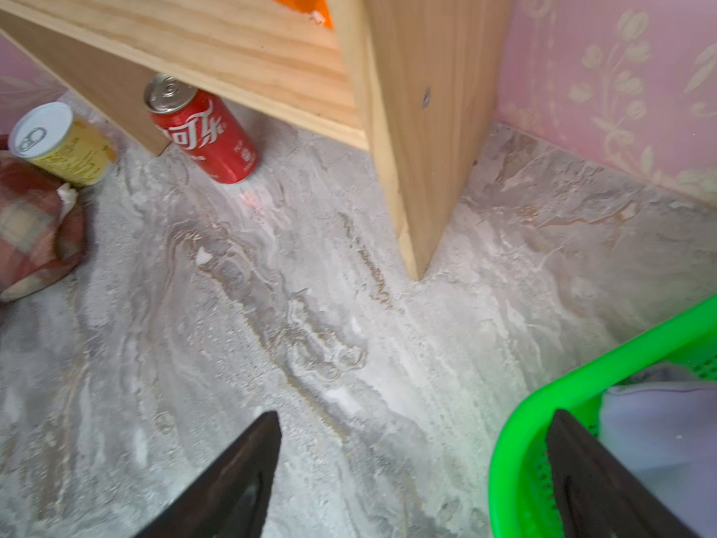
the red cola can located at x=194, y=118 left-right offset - 211 millimeters left
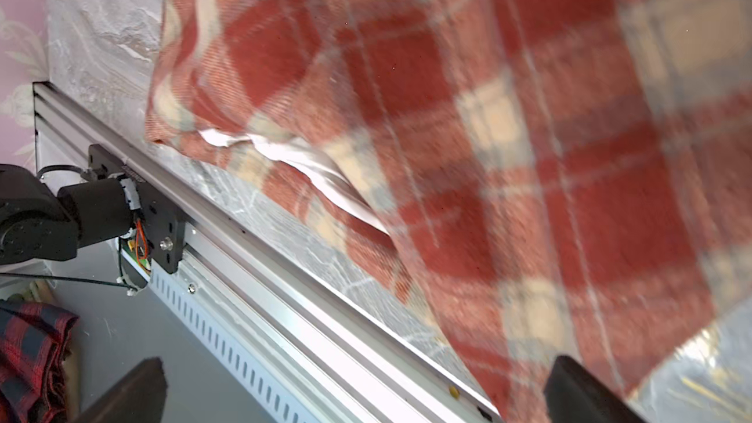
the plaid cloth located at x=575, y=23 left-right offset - 90 millimeters right
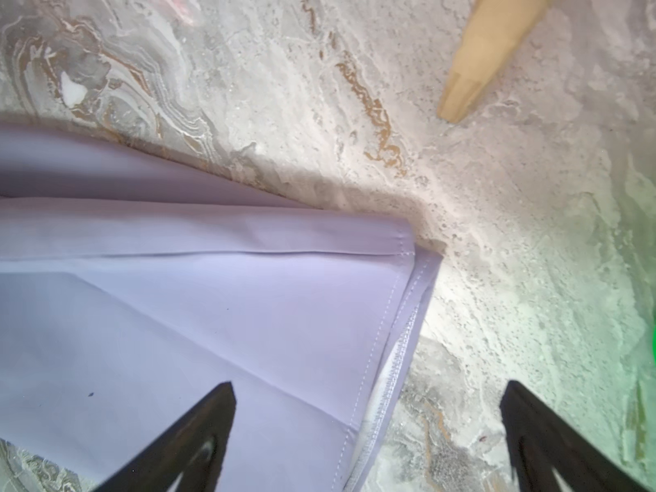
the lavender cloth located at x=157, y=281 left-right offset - 138 millimeters left
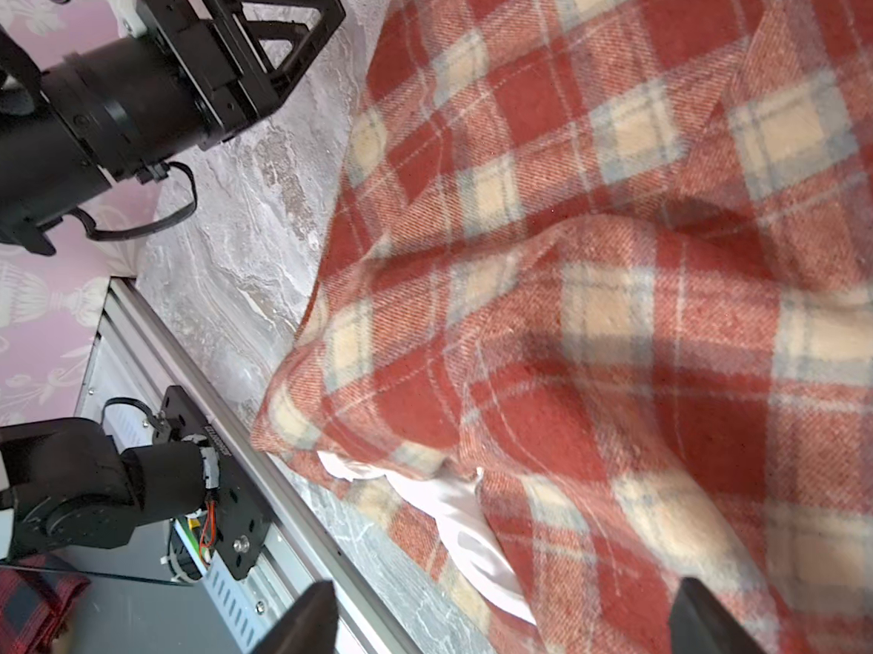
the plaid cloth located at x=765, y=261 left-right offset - 122 millimeters right
